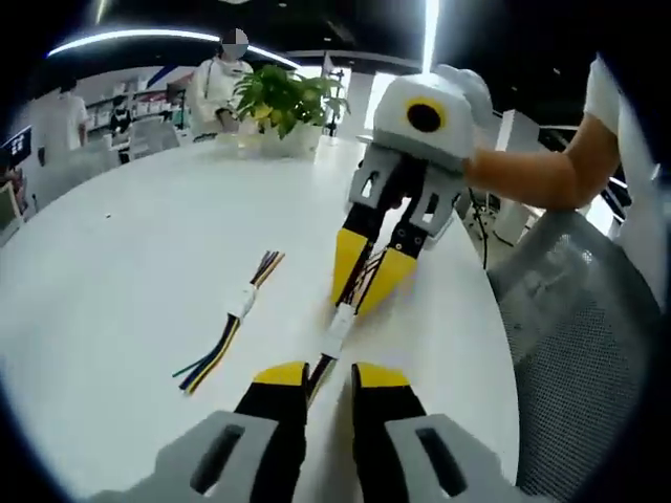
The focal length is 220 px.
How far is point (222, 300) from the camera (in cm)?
16.4
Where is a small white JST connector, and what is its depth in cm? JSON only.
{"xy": [343, 320], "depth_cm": 13.4}
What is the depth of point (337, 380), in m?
0.129
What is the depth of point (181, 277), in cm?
17.3
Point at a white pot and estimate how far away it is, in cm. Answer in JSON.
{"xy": [299, 144], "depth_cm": 62.5}
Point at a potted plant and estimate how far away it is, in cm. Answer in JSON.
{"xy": [289, 105], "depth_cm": 52.9}
